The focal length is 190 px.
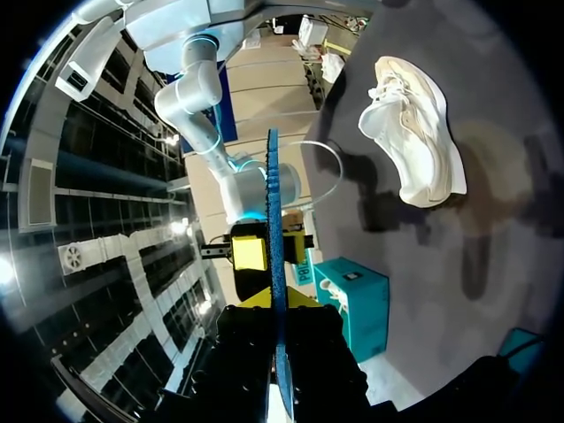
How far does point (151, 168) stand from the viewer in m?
4.713

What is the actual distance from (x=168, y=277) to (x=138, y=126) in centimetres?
478.7

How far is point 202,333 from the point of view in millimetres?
5695

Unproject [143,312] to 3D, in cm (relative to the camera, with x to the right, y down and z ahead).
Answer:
(-366.1, 266.0, 339.8)

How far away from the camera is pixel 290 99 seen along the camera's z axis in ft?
7.420

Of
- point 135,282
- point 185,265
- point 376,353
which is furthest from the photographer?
point 185,265

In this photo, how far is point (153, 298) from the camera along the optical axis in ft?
12.997

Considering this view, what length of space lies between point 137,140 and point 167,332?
5831mm

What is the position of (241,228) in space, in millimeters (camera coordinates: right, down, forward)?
(-51, 22, 231)

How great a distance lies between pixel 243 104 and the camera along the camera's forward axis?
2.175m

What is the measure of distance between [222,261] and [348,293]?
2.310 m

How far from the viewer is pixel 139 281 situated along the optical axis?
3638 mm

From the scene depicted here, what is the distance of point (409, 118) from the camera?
0.612 ft

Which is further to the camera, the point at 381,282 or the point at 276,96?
the point at 276,96

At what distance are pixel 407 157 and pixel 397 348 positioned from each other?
0.544 metres

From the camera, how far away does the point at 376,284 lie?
1.468ft

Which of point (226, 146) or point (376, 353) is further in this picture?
point (226, 146)

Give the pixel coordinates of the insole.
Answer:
[274,221]
